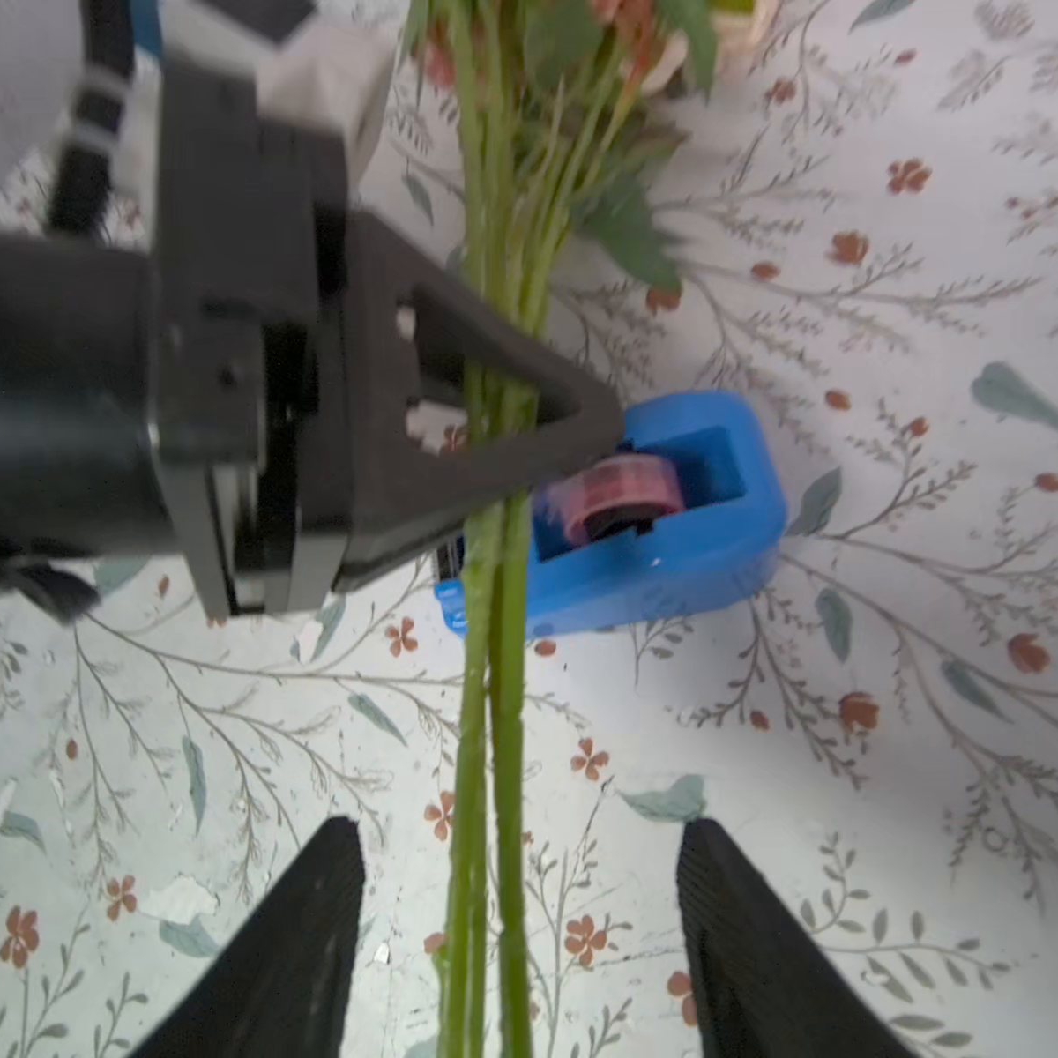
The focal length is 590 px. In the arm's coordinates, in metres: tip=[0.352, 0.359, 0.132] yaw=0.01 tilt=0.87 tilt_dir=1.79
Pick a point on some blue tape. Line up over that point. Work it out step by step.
Blue tape: at (670, 513)
Where the gripper would land: (605, 814)
Gap right in the picture: about 0.029 m
Gap up in the picture: about 0.079 m
Picture right, in the arm's axes = (cos(yaw), sin(yaw)) = (cos(0.01), sin(0.01)) = (1.000, 0.010)
Picture up, in the arm's axes = (-sin(yaw), cos(yaw)) = (-0.010, 1.000)
Move = gap right * picture right + gap up * picture up = 0.029 * (1.000, 0.010) + 0.079 * (-0.010, 1.000) = (0.028, 0.079) m
Target = tip + move = (0.352, 0.359) + (0.028, 0.079) = (0.380, 0.438) m
Distance to move = sqrt(0.028^2 + 0.079^2) = 0.084 m
Lined up to begin with (within 0.02 m)? 0.084 >= 0.02, so no
